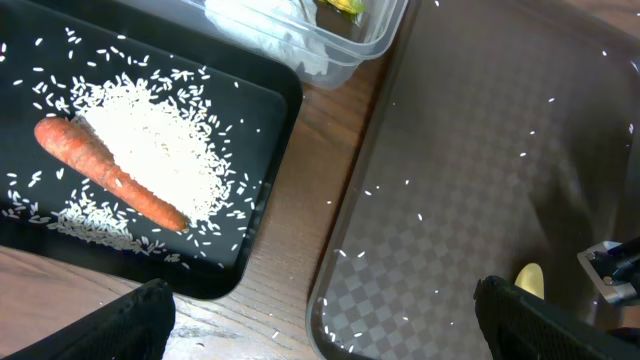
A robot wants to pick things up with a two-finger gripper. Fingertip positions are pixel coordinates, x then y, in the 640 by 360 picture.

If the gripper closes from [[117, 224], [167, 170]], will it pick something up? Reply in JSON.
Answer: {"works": true}

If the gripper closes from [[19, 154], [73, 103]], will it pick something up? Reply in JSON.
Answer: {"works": false, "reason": "slips"}

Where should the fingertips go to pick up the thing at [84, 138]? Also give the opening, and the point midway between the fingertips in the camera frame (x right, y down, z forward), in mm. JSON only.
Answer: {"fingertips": [[100, 199], [136, 156]], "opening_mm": 42, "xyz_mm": [-162, -2, 256]}

